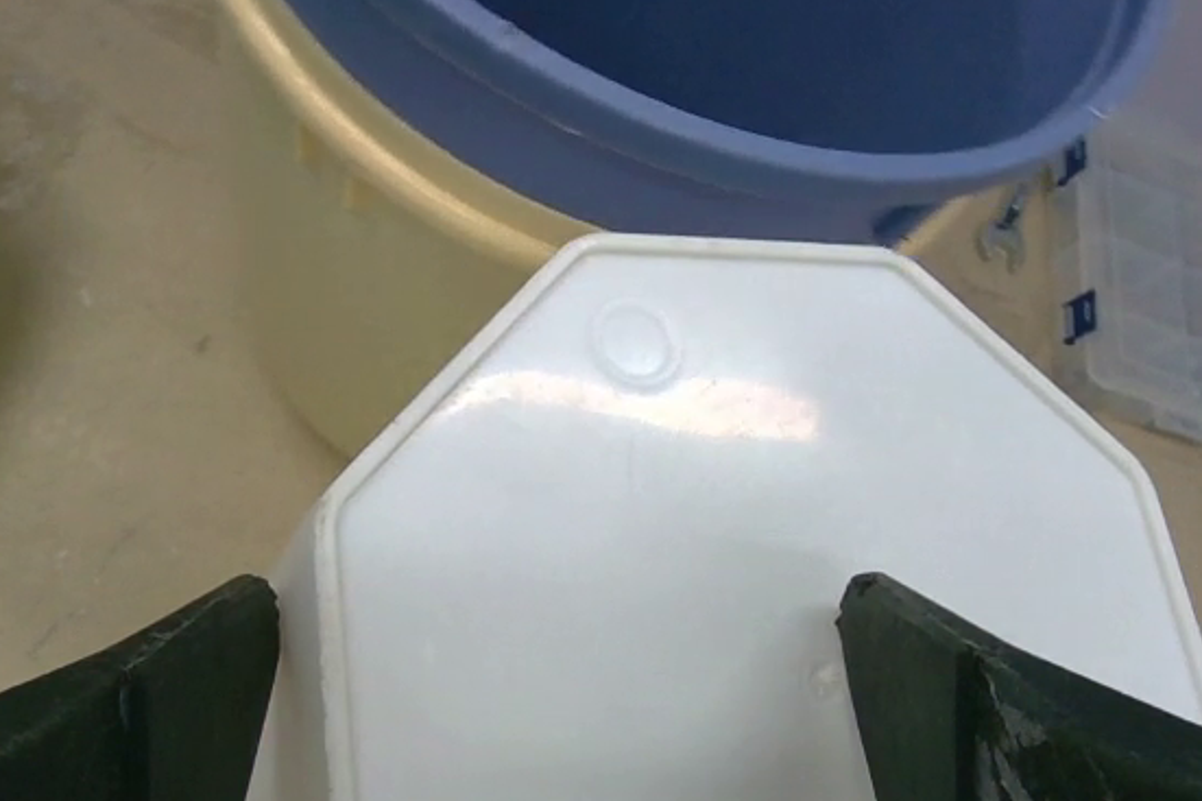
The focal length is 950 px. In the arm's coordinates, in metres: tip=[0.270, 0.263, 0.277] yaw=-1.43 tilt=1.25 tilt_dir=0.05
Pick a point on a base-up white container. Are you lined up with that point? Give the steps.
Base-up white container: at (762, 483)
Where the gripper would land if lowered straight down: (559, 595)
Offset right in the image ≈ 0.032 m
Offset up in the image ≈ 0.019 m
Image right, in the arm's axes = (cos(yaw), sin(yaw)) = (cos(-1.43), sin(-1.43)) = (0.140, -0.990)
Image up, in the arm's axes = (-sin(yaw), cos(yaw)) = (0.990, 0.140)
Move = offset right × image right + offset up × image up = 0.032 × (0.140, -0.990) + 0.019 × (0.990, 0.140) = (0.023, -0.029) m
New position = tip + move = (0.270, 0.263) + (0.023, -0.029) = (0.293, 0.234) m
Length of the move = √(0.023² + (-0.029)²) = 0.037 m
Lined up (within 0.02 m)? 0.037 ≥ 0.02, so no
